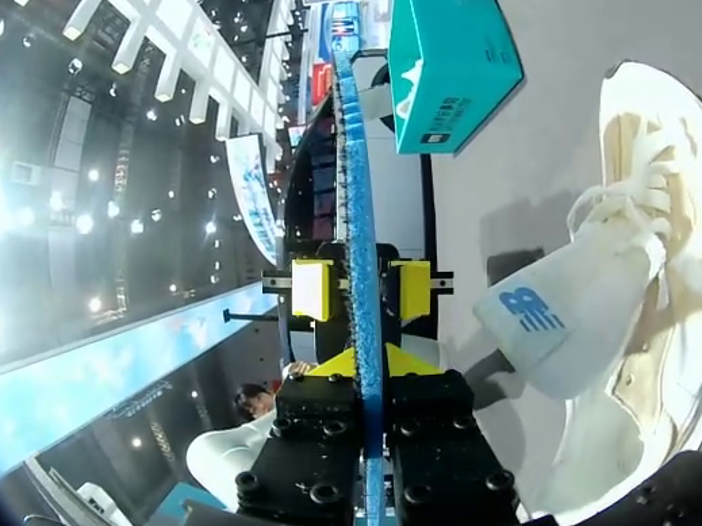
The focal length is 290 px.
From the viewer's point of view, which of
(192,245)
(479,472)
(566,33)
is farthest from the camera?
(192,245)

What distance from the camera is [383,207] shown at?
2547 millimetres

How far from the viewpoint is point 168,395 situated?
4.45m

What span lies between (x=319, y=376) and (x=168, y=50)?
21.809 feet

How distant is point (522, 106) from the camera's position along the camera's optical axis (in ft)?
0.94

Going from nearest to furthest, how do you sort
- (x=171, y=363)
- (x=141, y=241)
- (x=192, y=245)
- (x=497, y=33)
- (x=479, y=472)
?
(x=479, y=472), (x=497, y=33), (x=141, y=241), (x=171, y=363), (x=192, y=245)

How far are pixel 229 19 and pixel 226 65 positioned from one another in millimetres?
1625

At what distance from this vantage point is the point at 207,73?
479.9 cm

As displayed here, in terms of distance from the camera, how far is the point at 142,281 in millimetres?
4257

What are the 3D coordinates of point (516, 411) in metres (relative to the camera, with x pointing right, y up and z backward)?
(0.249, -0.238, -0.348)

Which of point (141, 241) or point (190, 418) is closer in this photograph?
point (141, 241)

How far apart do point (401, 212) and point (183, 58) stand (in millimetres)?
5792

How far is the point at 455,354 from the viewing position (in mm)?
712

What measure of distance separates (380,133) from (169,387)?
19.092 ft

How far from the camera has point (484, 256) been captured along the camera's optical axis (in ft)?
1.63

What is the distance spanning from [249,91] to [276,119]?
46.38 inches

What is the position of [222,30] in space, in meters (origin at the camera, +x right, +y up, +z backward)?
(-3.542, 5.904, -5.057)

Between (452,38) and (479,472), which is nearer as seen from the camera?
(479,472)

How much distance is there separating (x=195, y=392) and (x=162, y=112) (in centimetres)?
589.8

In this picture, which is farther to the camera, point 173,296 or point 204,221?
point 204,221

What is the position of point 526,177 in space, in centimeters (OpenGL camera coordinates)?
(22.9, 10.9, -31.3)

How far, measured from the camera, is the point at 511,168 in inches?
13.83

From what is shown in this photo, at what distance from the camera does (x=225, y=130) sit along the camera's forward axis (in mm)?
5875
